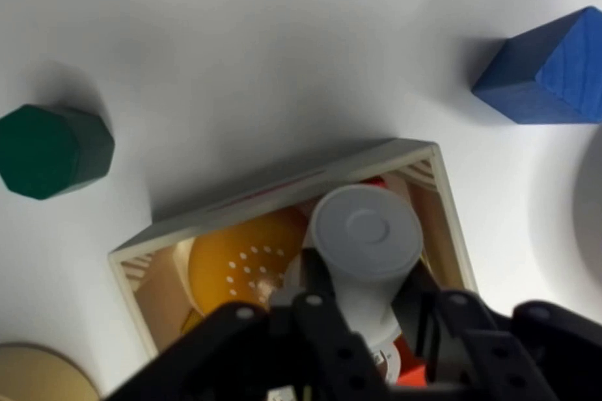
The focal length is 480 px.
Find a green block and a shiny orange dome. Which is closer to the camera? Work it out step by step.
Green block: at (51, 153), depth ≈ 18.9 cm
Shiny orange dome: at (243, 260), depth ≈ 21.9 cm
Depths: 18.9 < 21.9
Answer: green block
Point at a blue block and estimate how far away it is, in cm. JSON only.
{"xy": [572, 72], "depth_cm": 16.6}
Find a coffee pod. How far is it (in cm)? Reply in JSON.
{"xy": [368, 228], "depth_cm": 15.4}
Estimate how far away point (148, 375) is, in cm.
9.8
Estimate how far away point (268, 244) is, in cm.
21.7
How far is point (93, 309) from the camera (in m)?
0.253
